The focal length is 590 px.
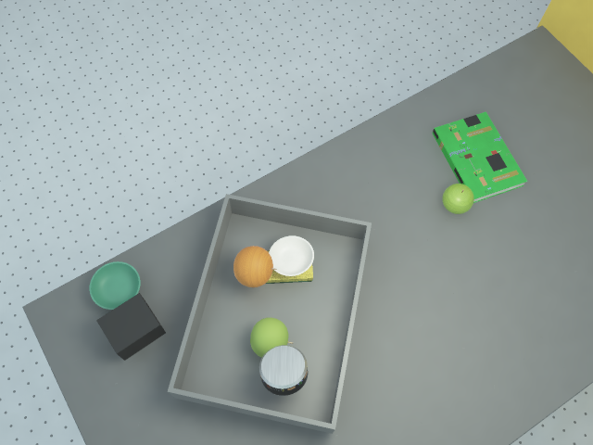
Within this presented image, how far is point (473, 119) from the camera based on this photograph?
135.2cm

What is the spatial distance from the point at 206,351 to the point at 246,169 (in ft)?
3.562

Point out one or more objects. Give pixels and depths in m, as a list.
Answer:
- bowl [292, 255]: 1.193 m
- box [131, 326]: 1.098 m
- can [283, 370]: 1.030 m

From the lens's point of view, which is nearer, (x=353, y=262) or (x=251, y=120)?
(x=353, y=262)

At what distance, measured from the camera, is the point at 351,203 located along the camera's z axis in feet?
4.201

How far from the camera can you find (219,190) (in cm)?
209.3

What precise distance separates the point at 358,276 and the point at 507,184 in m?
0.416

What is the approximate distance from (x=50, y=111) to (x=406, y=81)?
1.362 meters

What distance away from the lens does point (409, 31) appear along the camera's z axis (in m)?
2.410

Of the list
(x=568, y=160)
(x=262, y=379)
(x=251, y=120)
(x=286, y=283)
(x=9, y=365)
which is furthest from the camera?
(x=251, y=120)

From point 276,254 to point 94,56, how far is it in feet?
5.077

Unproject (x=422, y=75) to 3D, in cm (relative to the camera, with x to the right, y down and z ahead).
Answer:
(49.6, -57.6, 231.9)

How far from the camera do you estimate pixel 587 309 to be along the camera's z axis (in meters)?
1.190

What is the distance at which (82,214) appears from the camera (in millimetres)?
2045

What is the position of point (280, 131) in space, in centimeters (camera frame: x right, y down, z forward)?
(-6.0, -34.0, 220.0)

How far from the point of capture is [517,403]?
111.1 cm

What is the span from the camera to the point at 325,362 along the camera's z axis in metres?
1.134
